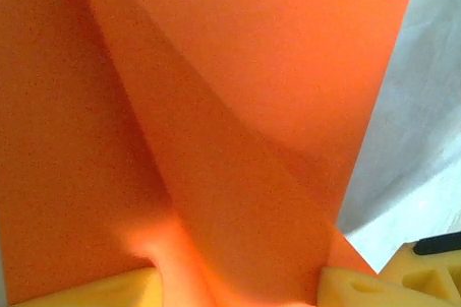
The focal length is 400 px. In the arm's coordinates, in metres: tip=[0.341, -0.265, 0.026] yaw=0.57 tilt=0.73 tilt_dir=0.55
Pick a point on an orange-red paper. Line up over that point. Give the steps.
Orange-red paper: at (177, 105)
Going straight down, the gripper lands at: (236, 285)
Gap right in the image ≈ -0.009 m
Gap up in the image ≈ 0.046 m
Image right, in the arm's axes = (cos(yaw), sin(yaw)) = (cos(0.57), sin(0.57)) = (0.842, 0.540)
Image up, in the arm's axes = (-sin(yaw), cos(yaw)) = (-0.540, 0.842)
Move = gap right · image right + gap up · image up = -0.009 · (0.842, 0.540) + 0.046 · (-0.540, 0.842) = (-0.032, 0.034) m
Target = tip + move = (0.341, -0.265) + (-0.032, 0.034) = (0.309, -0.231) m
Length of the move = √((-0.032)² + 0.034²) = 0.047 m
Lined up to begin with (within 0.02 m)? 0.047 ≥ 0.02, so no
